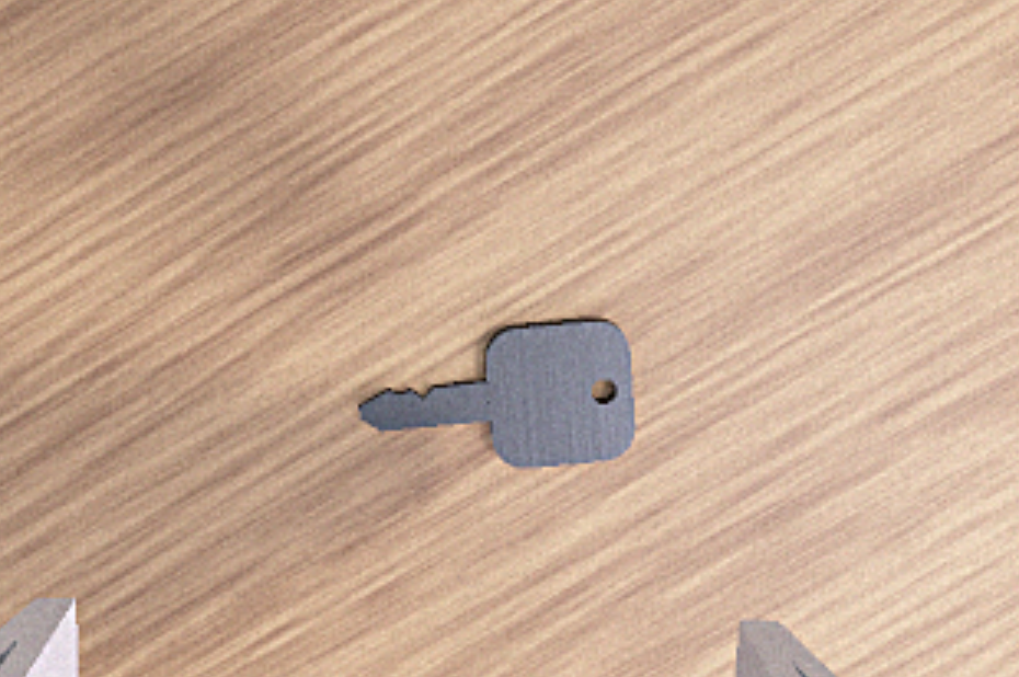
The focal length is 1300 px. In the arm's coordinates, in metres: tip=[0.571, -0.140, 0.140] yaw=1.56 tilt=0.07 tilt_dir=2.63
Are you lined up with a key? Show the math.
Key: at (534, 396)
Spot straight below the gripper: (398, 447)
Offset right in the image ≈ 0.021 m
Offset up in the image ≈ 0.009 m
Image right, in the arm's axes = (cos(yaw), sin(yaw)) = (cos(1.56), sin(1.56)) = (0.011, 1.000)
Image up, in the arm's axes = (-sin(yaw), cos(yaw)) = (-1.000, 0.011)
Move = offset right × image right + offset up × image up = 0.021 × (0.011, 1.000) + 0.009 × (-1.000, 0.011) = (-0.009, 0.021) m
Goal = tip + move = (0.571, -0.140) + (-0.009, 0.021) = (0.562, -0.119) m
Distance to move = √((-0.009)² + 0.021²) = 0.023 m
Lined up (within 0.02 m)? 0.023 ≥ 0.02, so no
